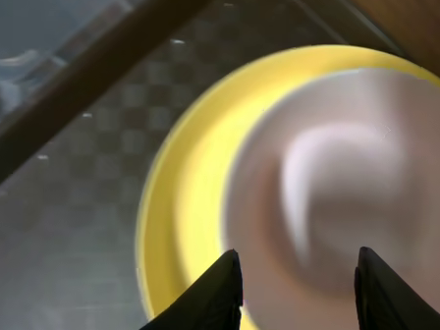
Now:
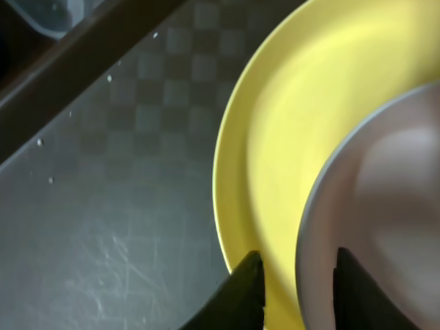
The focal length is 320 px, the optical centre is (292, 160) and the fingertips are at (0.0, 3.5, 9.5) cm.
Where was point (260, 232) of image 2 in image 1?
[185, 279]
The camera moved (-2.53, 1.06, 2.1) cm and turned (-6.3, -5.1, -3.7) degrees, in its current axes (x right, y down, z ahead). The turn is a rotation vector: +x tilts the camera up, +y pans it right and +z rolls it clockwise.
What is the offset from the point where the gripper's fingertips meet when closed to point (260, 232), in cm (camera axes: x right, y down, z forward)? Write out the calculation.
Same point in image 1: (185, 279)
Lens distortion: small
With the camera's turn undone = (185, 279) rotated by (6.3, 5.1, 3.7) degrees = (213, 232)
Parallax in x = 213 - 260 = -47 px
Pixels from centre = 213 - 292 = -79 px
Depth = (focal length × move right - pixels from centre × move ahead) / parallax = (320 × (-2.53) - (-79) × 2.1) / (-47) = (-809.6 - (-165.9)) / (-47) = -643.7 / (-47) = 13.7 cm
Right of the camera = (x - centre x) × depth / focal length = (260 - 292) × 13.7 / 320 = -1.4 cm
Down from the camera = (y - centre y) × depth / focal length = (232 - 160) × 13.7 / 320 = 3.1 cm
Offset = (right, down, depth) - fingertips = (-1.4, 3.1, 13.7) - (0.0, 3.5, 9.5) = (-1.4, -0.4, 4.2) cm
If I closed now, would that point be between the fingertips? no
